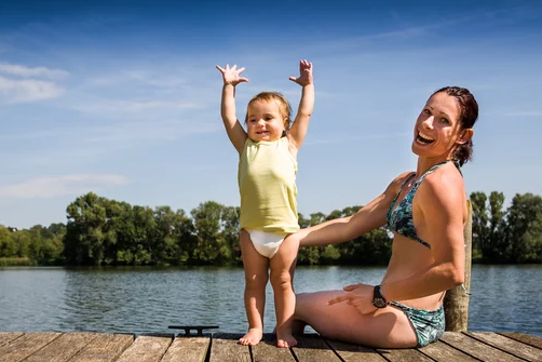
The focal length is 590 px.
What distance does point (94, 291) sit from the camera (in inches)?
1347

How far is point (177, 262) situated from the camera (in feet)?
247

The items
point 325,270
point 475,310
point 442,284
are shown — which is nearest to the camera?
point 442,284

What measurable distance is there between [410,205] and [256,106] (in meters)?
1.26

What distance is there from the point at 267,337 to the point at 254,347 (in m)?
0.34

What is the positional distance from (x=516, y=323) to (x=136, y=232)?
2314 inches

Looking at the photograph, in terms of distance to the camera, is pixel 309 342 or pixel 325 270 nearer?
pixel 309 342

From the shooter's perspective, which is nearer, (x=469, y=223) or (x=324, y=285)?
(x=469, y=223)

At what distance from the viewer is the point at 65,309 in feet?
82.0

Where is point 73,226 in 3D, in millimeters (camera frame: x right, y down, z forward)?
(-23101, 5317, 69281)

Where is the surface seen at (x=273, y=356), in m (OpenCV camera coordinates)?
(0.02, 1.02, 3.45)

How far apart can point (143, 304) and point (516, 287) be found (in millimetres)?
22759

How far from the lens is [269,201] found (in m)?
3.85

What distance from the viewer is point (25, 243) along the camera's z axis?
78.8m

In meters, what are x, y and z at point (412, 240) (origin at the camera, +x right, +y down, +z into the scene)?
(0.85, 0.35, 3.55)

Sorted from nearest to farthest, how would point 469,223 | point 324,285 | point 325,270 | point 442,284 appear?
point 442,284 → point 469,223 → point 324,285 → point 325,270

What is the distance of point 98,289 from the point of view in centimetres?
3584

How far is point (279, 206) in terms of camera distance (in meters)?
3.85

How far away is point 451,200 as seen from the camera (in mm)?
3262

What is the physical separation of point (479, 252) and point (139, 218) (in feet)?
142

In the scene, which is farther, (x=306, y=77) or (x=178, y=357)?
(x=306, y=77)

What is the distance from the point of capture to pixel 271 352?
11.6 ft

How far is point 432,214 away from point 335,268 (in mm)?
62498
